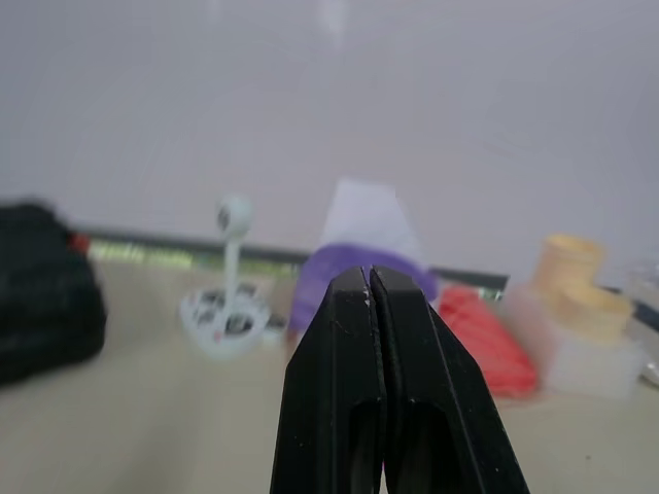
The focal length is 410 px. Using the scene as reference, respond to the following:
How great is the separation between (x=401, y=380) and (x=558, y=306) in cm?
40.7

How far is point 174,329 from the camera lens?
408 millimetres

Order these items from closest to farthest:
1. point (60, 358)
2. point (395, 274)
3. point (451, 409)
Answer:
point (451, 409) → point (395, 274) → point (60, 358)

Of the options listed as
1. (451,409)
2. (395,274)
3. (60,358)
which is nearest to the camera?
(451,409)

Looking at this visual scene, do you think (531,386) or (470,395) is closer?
(470,395)

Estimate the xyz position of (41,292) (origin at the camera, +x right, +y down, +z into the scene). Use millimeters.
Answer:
(-234, 36, 324)

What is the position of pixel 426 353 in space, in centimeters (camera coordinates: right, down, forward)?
(1.5, 1.7, 6.5)

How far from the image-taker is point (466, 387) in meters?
0.06

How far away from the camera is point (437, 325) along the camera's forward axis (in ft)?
0.23

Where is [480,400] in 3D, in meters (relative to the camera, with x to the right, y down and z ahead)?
(0.022, 0.023, 0.060)

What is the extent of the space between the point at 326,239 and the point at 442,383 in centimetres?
35.7

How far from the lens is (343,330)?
0.221 ft

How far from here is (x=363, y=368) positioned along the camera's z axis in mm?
62

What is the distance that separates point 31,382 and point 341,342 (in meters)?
0.36

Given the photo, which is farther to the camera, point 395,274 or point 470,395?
point 395,274

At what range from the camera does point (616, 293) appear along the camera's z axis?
16.62 inches

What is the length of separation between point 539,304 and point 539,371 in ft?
0.21

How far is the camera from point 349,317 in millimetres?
70

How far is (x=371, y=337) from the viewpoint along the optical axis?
0.07m

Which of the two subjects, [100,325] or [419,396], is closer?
[419,396]

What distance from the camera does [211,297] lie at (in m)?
0.46
